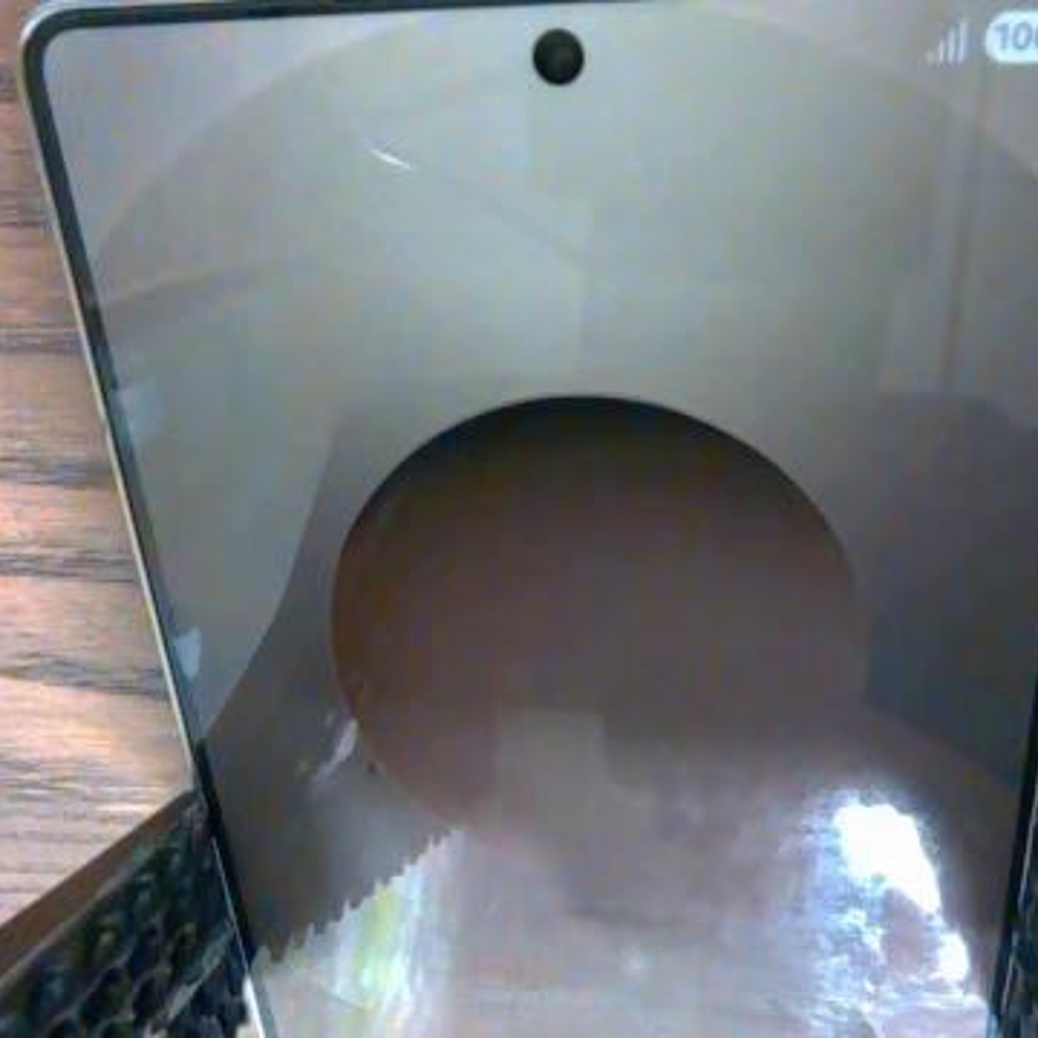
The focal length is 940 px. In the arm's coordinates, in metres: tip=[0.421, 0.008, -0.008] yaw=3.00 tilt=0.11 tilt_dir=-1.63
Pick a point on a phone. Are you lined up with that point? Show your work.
Phone: at (580, 433)
Where the gripper would land: (637, 851)
Gap right in the picture: about -0.004 m
Gap up in the picture: about 0.045 m
Picture right, in the arm's axes = (cos(yaw), sin(yaw)) = (cos(3.00), sin(3.00)) = (-0.990, 0.141)
Picture up, in the arm's axes = (-sin(yaw), cos(yaw)) = (-0.141, -0.990)
Move = gap right * picture right + gap up * picture up = -0.004 * (-0.990, 0.141) + 0.045 * (-0.141, -0.990) = (-0.002, -0.045) m
Goal = tip + move = (0.421, 0.008) + (-0.002, -0.045) = (0.419, -0.037) m
Distance to move = sqrt((-0.002)^2 + (-0.045)^2) = 0.045 m
Lined up (within 0.02 m)? 0.045 >= 0.02, so no
